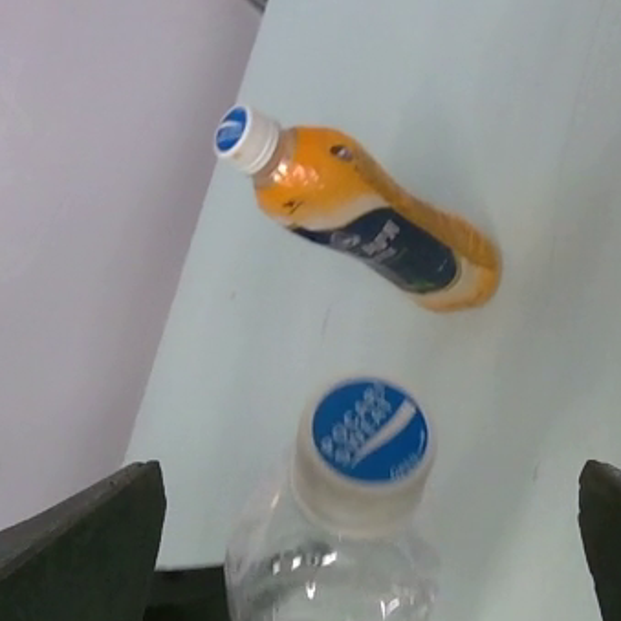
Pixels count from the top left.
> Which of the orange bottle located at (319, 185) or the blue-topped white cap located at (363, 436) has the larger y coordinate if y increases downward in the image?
the blue-topped white cap
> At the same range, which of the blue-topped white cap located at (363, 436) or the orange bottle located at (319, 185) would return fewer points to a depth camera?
the blue-topped white cap
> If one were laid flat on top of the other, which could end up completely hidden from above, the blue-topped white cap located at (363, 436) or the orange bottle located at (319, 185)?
the blue-topped white cap
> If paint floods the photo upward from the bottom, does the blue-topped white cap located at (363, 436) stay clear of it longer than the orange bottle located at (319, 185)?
no
